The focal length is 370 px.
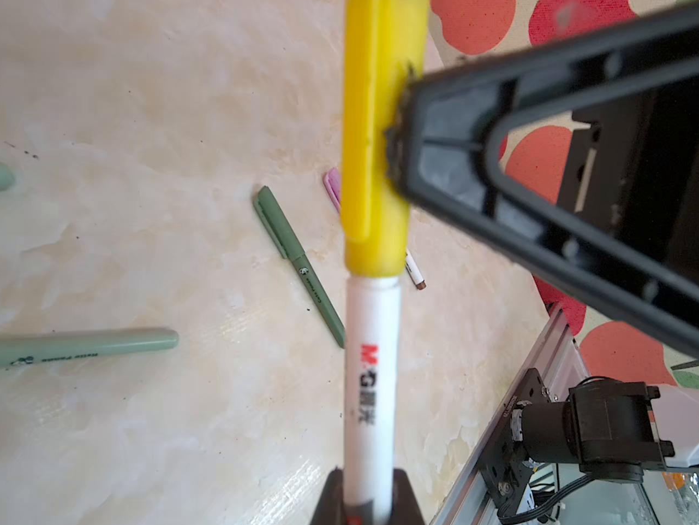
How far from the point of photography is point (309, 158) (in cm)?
34.9

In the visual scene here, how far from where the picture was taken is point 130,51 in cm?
26.6

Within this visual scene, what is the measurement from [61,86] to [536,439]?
50.9 cm

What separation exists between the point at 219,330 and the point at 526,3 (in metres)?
0.661

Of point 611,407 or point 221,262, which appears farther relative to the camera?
point 611,407

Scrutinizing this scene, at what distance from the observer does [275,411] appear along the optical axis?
9.94 inches

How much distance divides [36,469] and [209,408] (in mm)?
79

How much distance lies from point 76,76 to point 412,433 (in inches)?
13.85

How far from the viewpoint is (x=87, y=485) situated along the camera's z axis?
18.0 cm

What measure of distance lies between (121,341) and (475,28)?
70.0 cm

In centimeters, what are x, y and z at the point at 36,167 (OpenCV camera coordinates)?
(-17.0, -4.7, 20.9)

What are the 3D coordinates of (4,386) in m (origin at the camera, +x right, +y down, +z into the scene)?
(-0.158, 0.054, 0.174)

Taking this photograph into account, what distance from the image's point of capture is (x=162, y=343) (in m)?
0.214

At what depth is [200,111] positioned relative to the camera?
287 mm

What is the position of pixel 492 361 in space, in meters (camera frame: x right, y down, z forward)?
(0.183, 0.119, 0.455)

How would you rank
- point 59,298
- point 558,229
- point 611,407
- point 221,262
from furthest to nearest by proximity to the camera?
point 611,407, point 221,262, point 59,298, point 558,229

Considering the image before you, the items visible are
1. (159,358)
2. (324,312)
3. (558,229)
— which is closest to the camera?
(558,229)

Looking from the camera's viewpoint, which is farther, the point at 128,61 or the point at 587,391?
the point at 587,391

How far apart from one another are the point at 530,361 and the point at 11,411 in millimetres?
552

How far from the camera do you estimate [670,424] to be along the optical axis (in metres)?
0.315

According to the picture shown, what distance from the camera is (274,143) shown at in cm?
32.6

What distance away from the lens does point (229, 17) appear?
0.337m

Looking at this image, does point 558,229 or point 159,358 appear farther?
point 159,358
